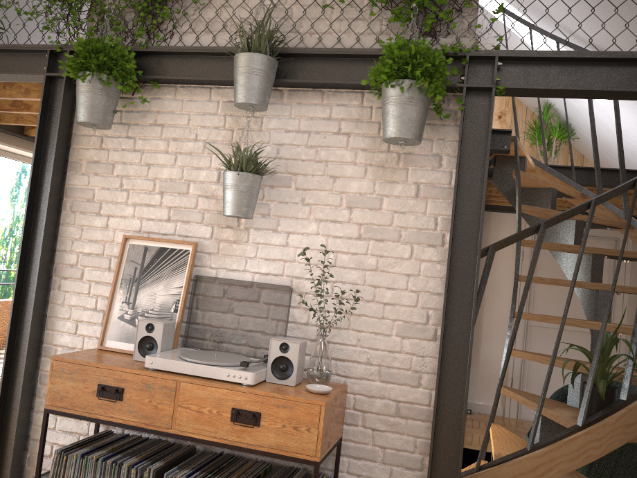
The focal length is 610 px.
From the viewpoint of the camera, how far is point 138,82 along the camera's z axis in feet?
10.4

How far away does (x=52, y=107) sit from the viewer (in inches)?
131

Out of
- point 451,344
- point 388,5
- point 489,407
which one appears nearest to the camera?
point 451,344

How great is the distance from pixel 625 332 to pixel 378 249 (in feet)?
5.19

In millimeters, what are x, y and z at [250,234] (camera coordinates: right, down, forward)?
(-334, -23, 3031)

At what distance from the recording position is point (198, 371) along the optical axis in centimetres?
260

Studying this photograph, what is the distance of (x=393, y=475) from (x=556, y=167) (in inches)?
125

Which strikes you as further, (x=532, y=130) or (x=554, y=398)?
(x=532, y=130)

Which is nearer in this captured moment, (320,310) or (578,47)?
(320,310)

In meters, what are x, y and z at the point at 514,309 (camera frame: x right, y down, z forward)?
(1.21, 0.44, 3.83)

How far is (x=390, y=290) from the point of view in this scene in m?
2.84

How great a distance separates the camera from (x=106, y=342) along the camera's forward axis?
3042 mm

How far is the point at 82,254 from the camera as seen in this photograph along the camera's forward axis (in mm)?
3261

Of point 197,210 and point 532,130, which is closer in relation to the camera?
point 197,210

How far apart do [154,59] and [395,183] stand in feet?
4.72

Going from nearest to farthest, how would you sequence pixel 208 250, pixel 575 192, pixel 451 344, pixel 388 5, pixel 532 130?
1. pixel 451 344
2. pixel 388 5
3. pixel 208 250
4. pixel 575 192
5. pixel 532 130

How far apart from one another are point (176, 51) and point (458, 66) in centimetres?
141

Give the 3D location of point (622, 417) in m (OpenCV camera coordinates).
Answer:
(1.37, 0.80, 2.78)

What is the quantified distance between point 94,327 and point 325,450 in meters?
1.45

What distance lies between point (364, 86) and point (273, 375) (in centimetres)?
139

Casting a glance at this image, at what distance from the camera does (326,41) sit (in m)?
2.98

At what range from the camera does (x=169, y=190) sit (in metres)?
3.16

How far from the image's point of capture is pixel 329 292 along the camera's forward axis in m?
2.91
